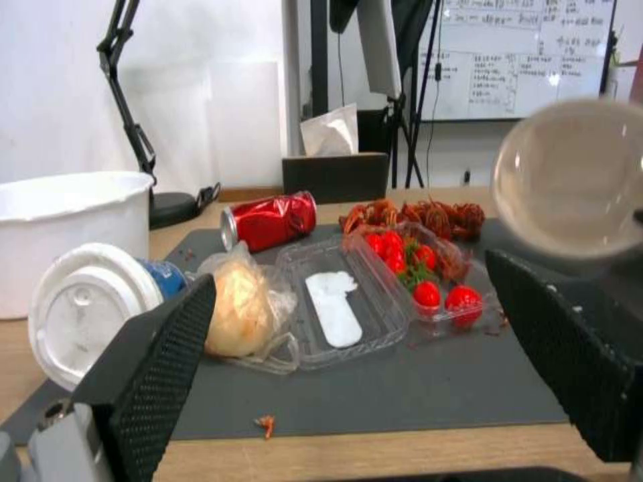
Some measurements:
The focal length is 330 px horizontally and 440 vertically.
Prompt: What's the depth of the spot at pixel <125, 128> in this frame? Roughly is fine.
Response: 66 centimeters

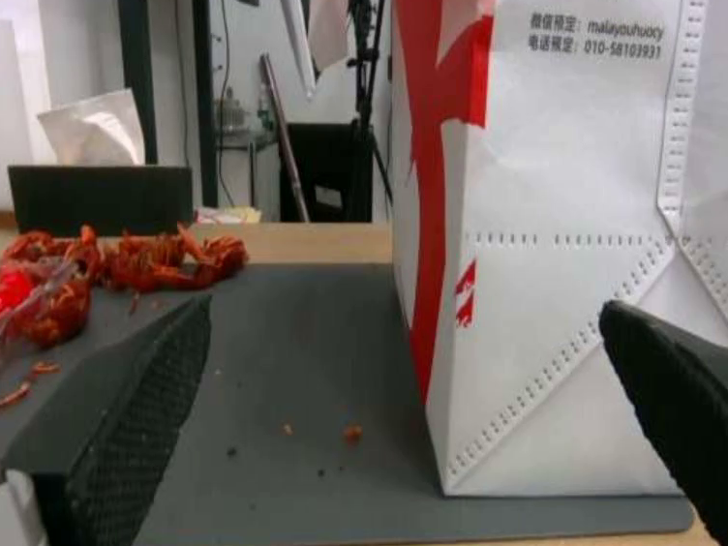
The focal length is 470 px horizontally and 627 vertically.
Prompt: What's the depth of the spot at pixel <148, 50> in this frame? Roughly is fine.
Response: 89 centimeters

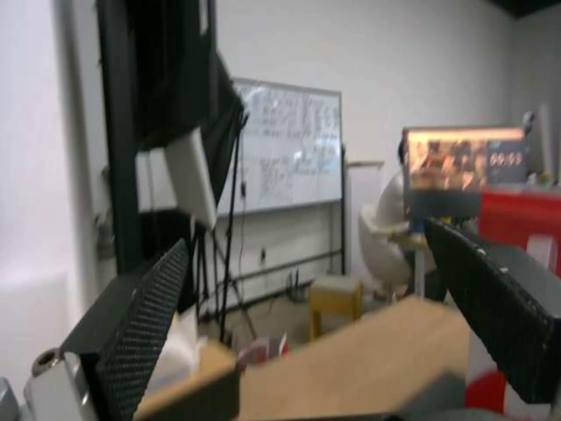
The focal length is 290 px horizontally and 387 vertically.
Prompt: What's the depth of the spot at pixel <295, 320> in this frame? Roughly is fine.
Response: 263 centimeters

